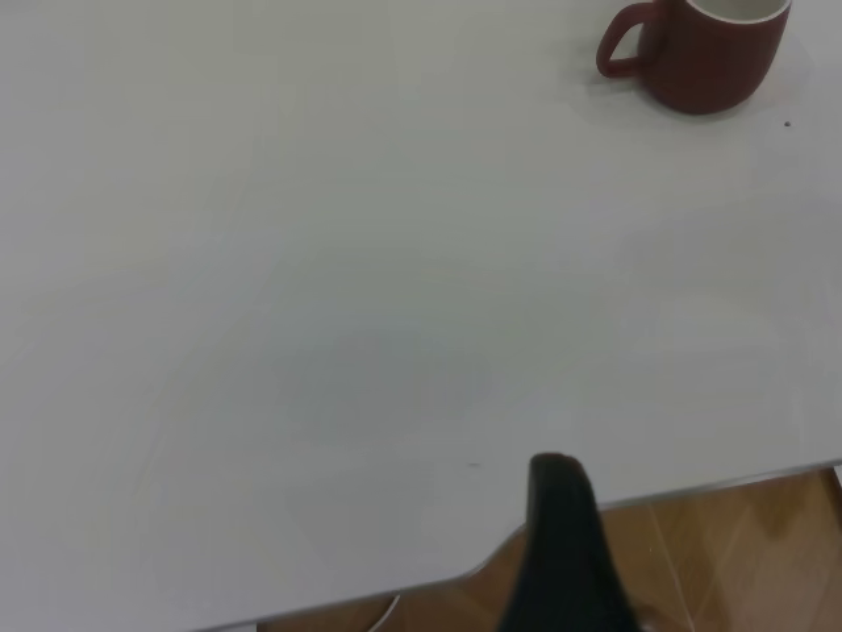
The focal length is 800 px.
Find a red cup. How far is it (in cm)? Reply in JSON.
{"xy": [705, 52], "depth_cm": 54.1}
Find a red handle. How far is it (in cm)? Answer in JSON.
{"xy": [609, 42], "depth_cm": 57.0}
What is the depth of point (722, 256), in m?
0.54
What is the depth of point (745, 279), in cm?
53.5
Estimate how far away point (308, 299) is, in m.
0.53
